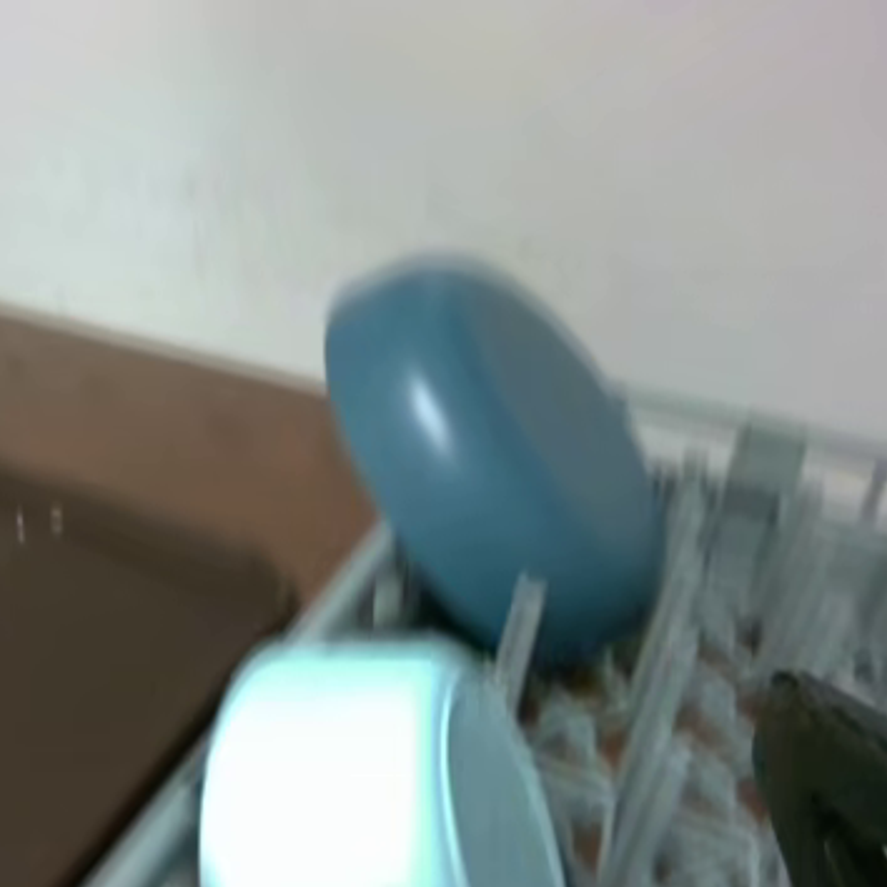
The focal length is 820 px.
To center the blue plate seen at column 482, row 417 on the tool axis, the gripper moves 5 cm to the right and 4 cm down.
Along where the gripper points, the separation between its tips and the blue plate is 21 cm.
